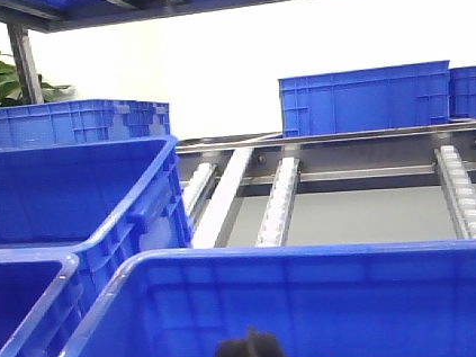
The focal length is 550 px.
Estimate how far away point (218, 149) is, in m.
1.177
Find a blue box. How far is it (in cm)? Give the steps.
Location: (403, 96)
Edges: (282, 108), (448, 91)
Size in pixels = √((448 − 282)² + (108 − 91)²) = 167 px
Physical size ≈ 42.5 cm
Depth = focal length × physical size ÷ size in pixels = 550 × 42.5 ÷ 167 = 140.0 cm
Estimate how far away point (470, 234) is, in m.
0.765
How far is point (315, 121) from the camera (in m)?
1.509
